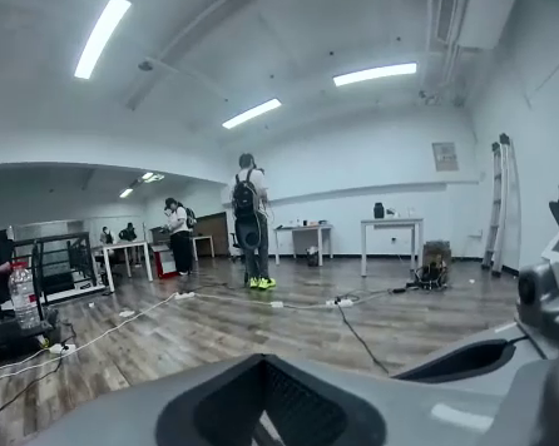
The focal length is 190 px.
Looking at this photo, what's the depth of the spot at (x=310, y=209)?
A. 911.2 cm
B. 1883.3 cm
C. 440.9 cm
C
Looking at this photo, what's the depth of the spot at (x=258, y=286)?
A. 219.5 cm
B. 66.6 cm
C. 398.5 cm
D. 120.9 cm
A
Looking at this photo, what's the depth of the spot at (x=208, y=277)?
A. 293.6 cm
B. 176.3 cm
A
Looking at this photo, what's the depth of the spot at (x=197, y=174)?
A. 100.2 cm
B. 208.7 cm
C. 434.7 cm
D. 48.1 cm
C
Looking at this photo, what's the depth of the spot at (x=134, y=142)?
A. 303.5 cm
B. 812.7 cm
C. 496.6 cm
A
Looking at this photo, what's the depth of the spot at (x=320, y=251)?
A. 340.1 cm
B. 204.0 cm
A
